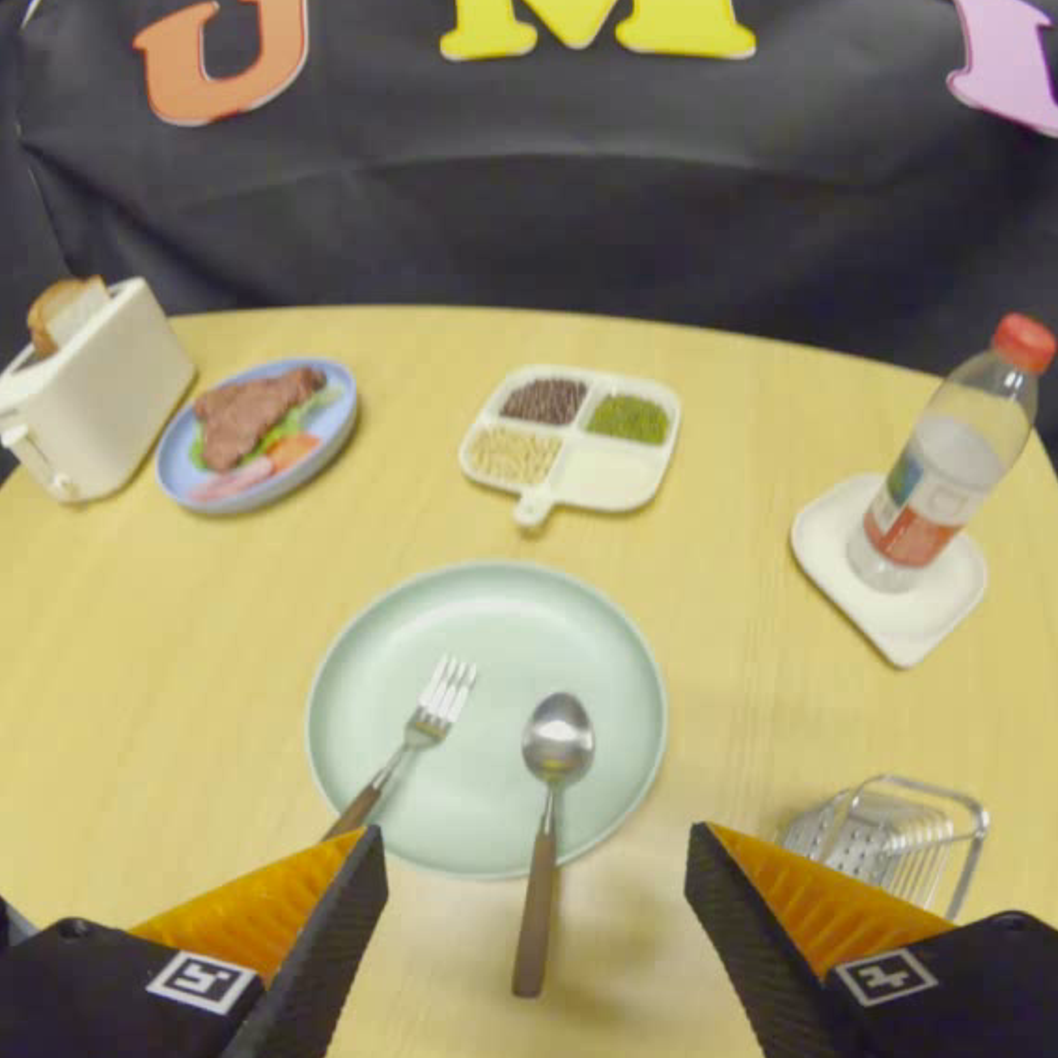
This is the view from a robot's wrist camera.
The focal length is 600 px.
> Which is it in the photo: is the white square coaster located at (890, 605) to the left or to the right of the cream toaster?
Right.
> hey, in this photo is the white square coaster located at (890, 605) on the left or right side of the white divided tray located at (635, 484)?
Right.
> The pale green plate located at (499, 624) is where the white square coaster located at (890, 605) has to end up. Which way does it move, left or right?
Left.
